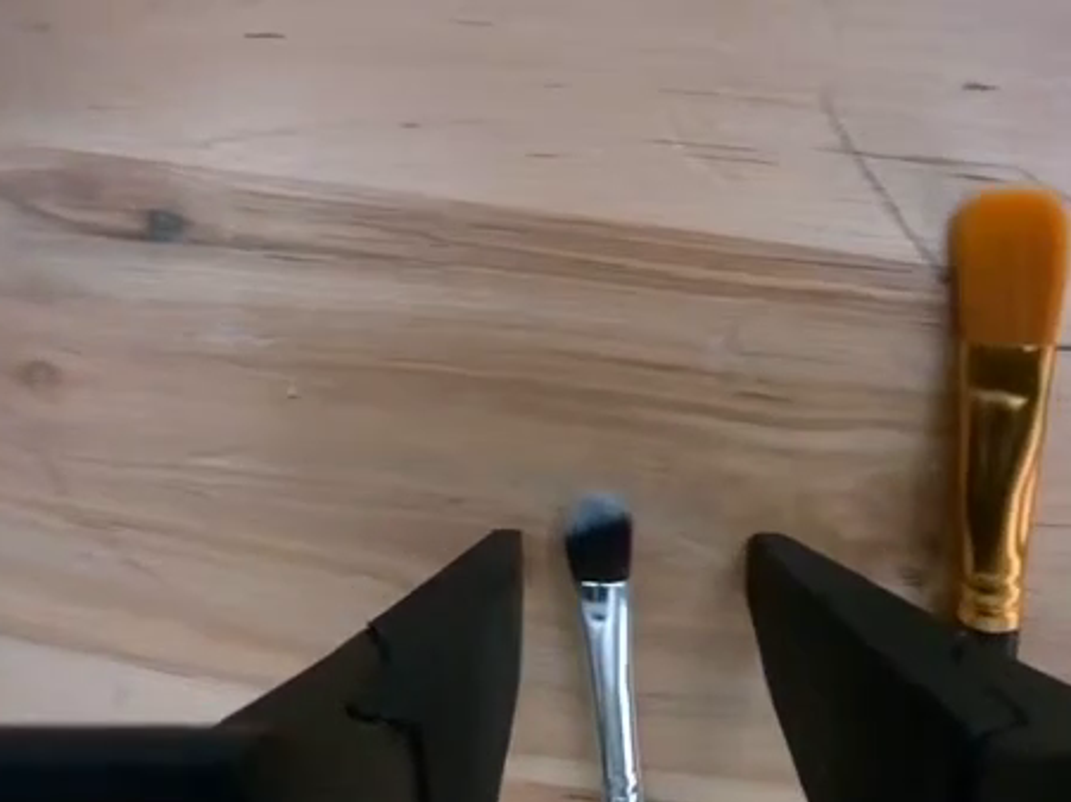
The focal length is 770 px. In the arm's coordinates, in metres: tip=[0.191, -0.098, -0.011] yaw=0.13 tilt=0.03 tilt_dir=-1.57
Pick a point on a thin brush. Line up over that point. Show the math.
Thin brush: at (597, 537)
Spot straight below the gripper: (638, 567)
Offset right in the picture ≈ -0.006 m
Offset up in the picture ≈ 0.005 m
Picture right, in the arm's axes = (cos(yaw), sin(yaw)) = (cos(0.13), sin(0.13)) = (0.992, 0.130)
Picture up, in the arm's axes = (-sin(yaw), cos(yaw)) = (-0.130, 0.992)
Move = offset right * picture right + offset up * picture up = -0.006 * (0.992, 0.130) + 0.005 * (-0.130, 0.992) = (-0.007, 0.004) m
Goal = tip + move = (0.191, -0.098) + (-0.007, 0.004) = (0.184, -0.094) m
Distance to move = sqrt((-0.007)^2 + 0.004^2) = 0.008 m
Lined up before moving (within 0.02 m)? 0.008 < 0.02, so yes
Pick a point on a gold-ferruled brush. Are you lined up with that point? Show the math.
Gold-ferruled brush: at (1008, 238)
Spot straight below the gripper: (638, 567)
Offset right in the picture ≈ 0.041 m
Offset up in the picture ≈ 0.046 m
Picture right, in the arm's axes = (cos(yaw), sin(yaw)) = (cos(0.13), sin(0.13)) = (0.992, 0.130)
Picture up, in the arm's axes = (-sin(yaw), cos(yaw)) = (-0.130, 0.992)
Move = offset right * picture right + offset up * picture up = 0.041 * (0.992, 0.130) + 0.046 * (-0.130, 0.992) = (0.035, 0.051) m
Goal = tip + move = (0.191, -0.098) + (0.035, 0.051) = (0.226, -0.047) m
Distance to move = sqrt(0.035^2 + 0.051^2) = 0.062 m
Lined up (within 0.02 m)? 0.062 >= 0.02, so no
